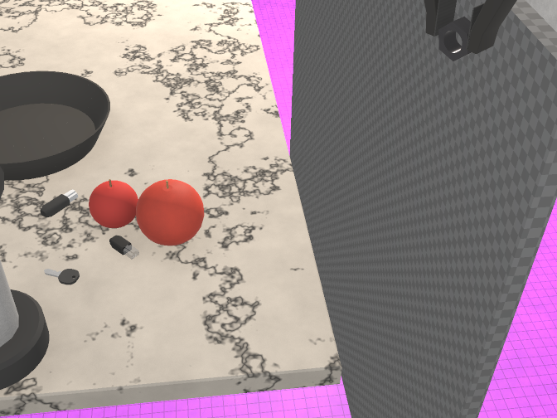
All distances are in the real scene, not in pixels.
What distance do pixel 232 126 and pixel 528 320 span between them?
92.3 centimetres

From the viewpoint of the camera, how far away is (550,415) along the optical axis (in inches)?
54.74

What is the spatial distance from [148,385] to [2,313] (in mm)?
155

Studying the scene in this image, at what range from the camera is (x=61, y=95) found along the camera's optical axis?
105.5cm

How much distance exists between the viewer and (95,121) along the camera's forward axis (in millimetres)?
1014

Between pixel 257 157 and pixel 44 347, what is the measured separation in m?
0.405

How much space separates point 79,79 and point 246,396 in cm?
72.3

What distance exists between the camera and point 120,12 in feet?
4.347

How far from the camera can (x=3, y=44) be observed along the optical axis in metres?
1.214

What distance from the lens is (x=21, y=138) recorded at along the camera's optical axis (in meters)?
0.987

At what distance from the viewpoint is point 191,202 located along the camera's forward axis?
0.793 metres

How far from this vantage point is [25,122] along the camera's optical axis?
1.018 meters

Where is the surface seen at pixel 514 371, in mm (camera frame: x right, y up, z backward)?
(499, -343, -1471)

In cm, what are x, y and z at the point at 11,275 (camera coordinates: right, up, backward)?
(-30.4, -7.6, -78.3)
